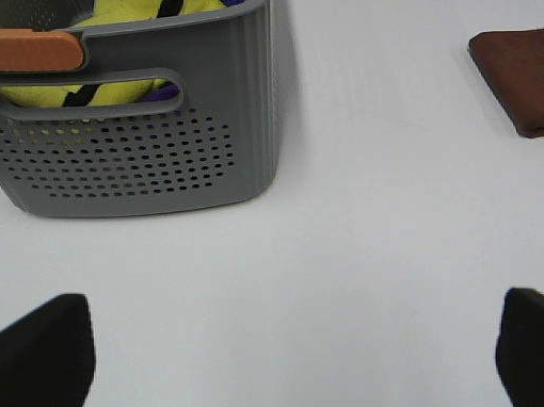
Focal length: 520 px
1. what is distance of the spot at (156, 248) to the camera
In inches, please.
about 16.6 in
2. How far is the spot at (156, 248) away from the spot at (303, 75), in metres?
about 0.243 m
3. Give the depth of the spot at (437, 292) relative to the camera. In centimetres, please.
about 38.2 cm
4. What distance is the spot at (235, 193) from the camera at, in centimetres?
about 42.7 cm
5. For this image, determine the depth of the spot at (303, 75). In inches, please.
about 21.4 in
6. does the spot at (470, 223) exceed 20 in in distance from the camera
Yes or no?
no
